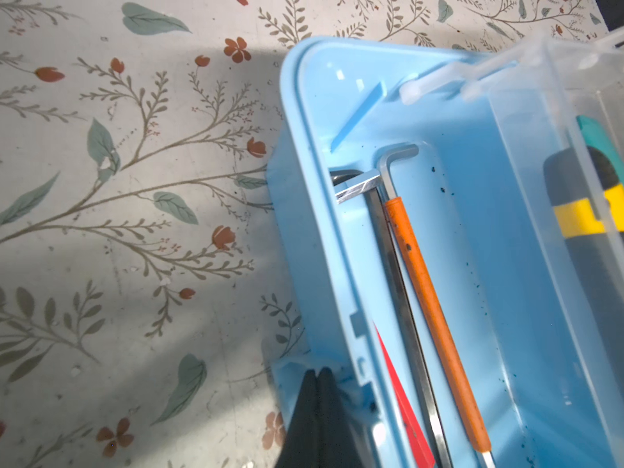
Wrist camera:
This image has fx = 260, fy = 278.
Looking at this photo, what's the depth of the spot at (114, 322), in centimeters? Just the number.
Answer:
11.6
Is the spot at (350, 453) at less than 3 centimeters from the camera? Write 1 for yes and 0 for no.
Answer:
0
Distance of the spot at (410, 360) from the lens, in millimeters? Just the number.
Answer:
158
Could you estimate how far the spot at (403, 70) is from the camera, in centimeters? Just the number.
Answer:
11.3
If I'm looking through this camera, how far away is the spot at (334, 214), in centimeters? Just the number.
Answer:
8.5
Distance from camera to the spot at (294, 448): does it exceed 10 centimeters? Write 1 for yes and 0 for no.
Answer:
0
